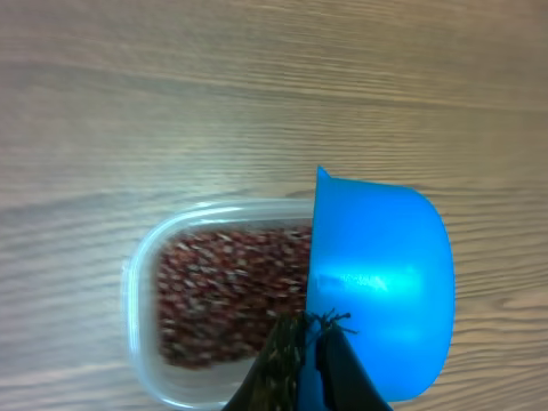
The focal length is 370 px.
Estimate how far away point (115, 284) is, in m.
0.262
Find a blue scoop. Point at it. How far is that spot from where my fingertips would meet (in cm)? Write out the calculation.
Where the fingertips would meet: at (316, 340), depth: about 9.5 cm
Blue scoop: at (383, 277), depth: about 10.5 cm
Forward = object depth - fingertip depth = 10.5 - 9.5 = 1.0 cm
Right of the fingertips: about 1.9 cm
Down from the fingertips: about -1.4 cm
Total distance = sqrt(forward^2 + right^2 + down^2) = sqrt(1.0^2 + 1.9^2 + (-1.4)^2) = 2.6 cm
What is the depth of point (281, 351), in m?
0.073
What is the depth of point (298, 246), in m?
0.271
